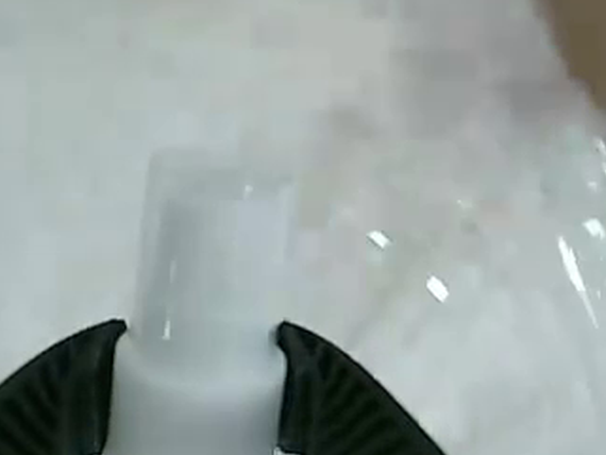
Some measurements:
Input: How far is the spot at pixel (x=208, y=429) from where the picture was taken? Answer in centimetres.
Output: 12.1
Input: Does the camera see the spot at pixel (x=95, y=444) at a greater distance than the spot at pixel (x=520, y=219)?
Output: No
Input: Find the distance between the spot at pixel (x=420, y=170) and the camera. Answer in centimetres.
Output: 20.5
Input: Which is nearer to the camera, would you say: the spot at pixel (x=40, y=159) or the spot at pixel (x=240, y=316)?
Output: spot at pixel (x=240, y=316)
